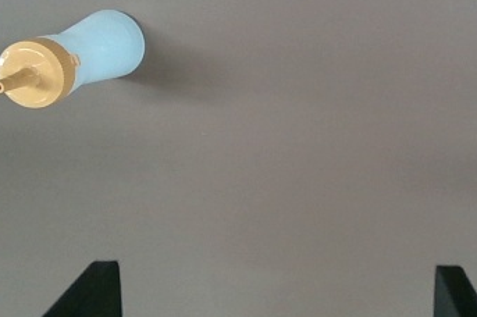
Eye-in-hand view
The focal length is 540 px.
axial distance tip to the sauce bottle at (79, 59) (centimetres) = 27.8
claw alignment to the sauce bottle at (79, 59) (centimetres) = 17.8 left, then 4.6 up
